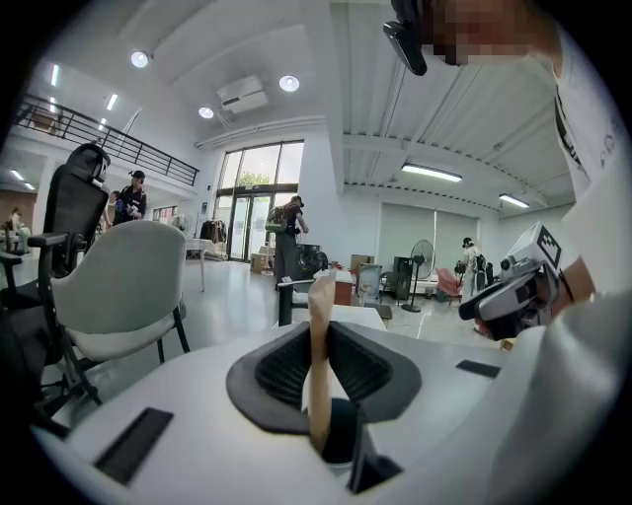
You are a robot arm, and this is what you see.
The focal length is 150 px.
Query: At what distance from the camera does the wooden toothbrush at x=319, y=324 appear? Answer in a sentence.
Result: It's roughly 0.09 m from the lens.
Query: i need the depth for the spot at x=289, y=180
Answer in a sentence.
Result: The depth is 4.35 m.
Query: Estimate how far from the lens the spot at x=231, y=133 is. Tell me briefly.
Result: Roughly 3.96 m.
